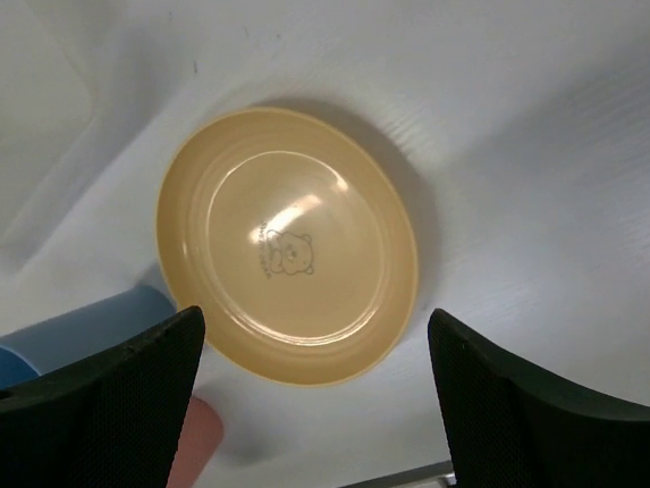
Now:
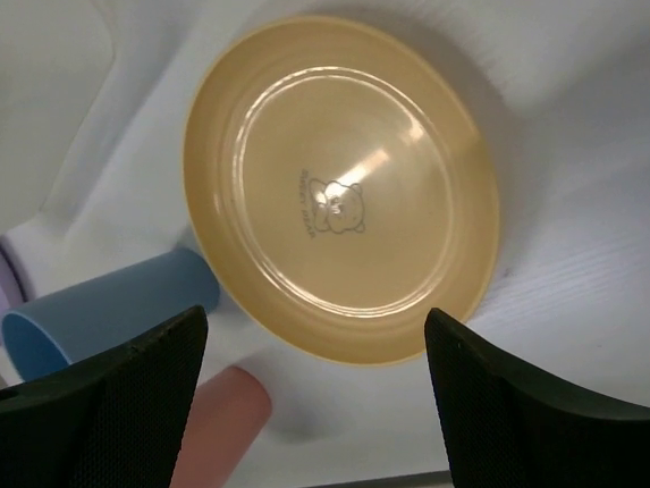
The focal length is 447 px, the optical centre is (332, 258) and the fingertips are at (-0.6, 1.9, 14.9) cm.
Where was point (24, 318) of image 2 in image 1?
[4, 349]
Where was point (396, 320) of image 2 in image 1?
[338, 347]
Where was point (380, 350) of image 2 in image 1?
[326, 372]
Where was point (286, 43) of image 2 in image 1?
[250, 127]
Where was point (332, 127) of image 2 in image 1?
[287, 190]
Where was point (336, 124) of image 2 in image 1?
[290, 188]
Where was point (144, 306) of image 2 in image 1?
[113, 339]
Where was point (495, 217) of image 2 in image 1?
[414, 263]
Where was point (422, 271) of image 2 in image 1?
[360, 306]
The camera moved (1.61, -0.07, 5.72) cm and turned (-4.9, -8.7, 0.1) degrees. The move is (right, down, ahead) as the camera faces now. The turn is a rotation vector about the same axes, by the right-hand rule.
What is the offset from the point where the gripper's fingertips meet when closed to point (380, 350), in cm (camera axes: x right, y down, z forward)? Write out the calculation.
Same point in image 1: (326, 372)
Lens distortion: small
With the camera's turn undone = (326, 372) rotated by (4.9, 8.7, -0.1) degrees = (394, 333)
Parallax in y = 333 − 350 = -17 px
Pixels from centre = 333 − 258 = 75 px
Depth = (focal length × move down − pixels from centre × move ahead) ÷ parallax = (447 × (-0.07) − 75 × 5.72) ÷ (-17) = (-31.29 − 429) ÷ (-17) = -460.29 ÷ (-17) = 27.1 cm
Right of the camera = (x − centre x) × depth ÷ focal length = (380 − 332) × 27.1 ÷ 447 = 2.9 cm
Down from the camera = (y − centre y) × depth ÷ focal length = (350 − 258) × 27.1 ÷ 447 = 5.6 cm
From the fingertips = (right, down, depth) − fingertips = (2.9, 5.6, 27.1) − (-0.6, 1.9, 14.9) = (3.5, 3.7, 12.2) cm
Is that point where the fingertips would close? no
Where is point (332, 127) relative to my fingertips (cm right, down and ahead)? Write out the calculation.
Same point in image 1: (287, 190)
Lens distortion: small
With the camera's turn undone = (287, 190) rotated by (4.9, 8.7, -0.1) degrees = (355, 151)
Parallax in y = 151 − 127 = 24 px
Pixels from centre = 151 − 258 = -107 px
Depth = (focal length × move down − pixels from centre × move ahead) ÷ parallax = (447 × (-0.07) − (-107) × 5.72) ÷ 24 = (-31.29 − (-612.04)) ÷ 24 = 580.75 ÷ 24 = 24.2 cm
Right of the camera = (x − centre x) × depth ÷ focal length = (332 − 332) × 24.2 ÷ 447 = 0.0 cm
Down from the camera = (y − centre y) × depth ÷ focal length = (127 − 258) × 24.2 ÷ 447 = -7.1 cm
From the fingertips = (right, down, depth) − fingertips = (0.0, -7.1, 24.2) − (-0.6, 1.9, 14.9) = (0.6, -9.0, 9.3) cm
Is that point where the fingertips would close? no
